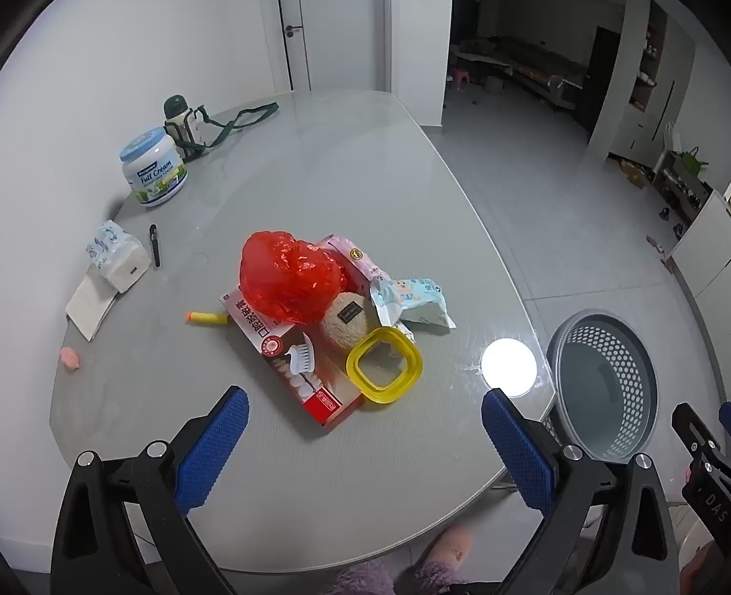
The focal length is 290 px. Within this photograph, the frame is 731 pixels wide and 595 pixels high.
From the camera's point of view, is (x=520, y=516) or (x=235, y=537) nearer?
(x=235, y=537)

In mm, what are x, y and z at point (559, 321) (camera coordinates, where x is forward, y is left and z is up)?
(1148, -914, -105)

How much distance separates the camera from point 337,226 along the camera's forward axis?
444mm

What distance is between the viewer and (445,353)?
1.071 feet

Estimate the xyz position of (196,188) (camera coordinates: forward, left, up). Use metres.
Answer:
(0.545, 0.382, 0.248)

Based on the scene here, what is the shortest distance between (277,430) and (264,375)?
6.7cm

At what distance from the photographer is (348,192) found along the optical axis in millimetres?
494

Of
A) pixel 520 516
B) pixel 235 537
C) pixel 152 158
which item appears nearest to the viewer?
pixel 235 537

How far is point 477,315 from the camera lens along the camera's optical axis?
35.2 centimetres

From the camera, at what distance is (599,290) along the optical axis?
1242 mm

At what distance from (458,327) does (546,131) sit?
3459mm

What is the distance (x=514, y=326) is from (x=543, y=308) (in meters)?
1.069

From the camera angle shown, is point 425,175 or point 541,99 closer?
point 425,175

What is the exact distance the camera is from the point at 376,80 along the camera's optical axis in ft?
6.333

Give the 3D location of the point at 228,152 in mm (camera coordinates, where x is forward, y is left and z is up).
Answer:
(630, 355, 379)

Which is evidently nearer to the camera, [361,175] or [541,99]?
[361,175]

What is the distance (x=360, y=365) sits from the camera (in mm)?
320

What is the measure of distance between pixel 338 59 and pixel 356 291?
7.839ft

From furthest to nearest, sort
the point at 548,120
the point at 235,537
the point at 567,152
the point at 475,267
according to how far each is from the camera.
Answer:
the point at 548,120, the point at 567,152, the point at 475,267, the point at 235,537

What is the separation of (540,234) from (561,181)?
0.876 meters

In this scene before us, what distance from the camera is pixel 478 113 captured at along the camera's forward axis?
8.326ft

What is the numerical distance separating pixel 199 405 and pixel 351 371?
0.195m

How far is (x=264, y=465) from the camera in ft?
0.849
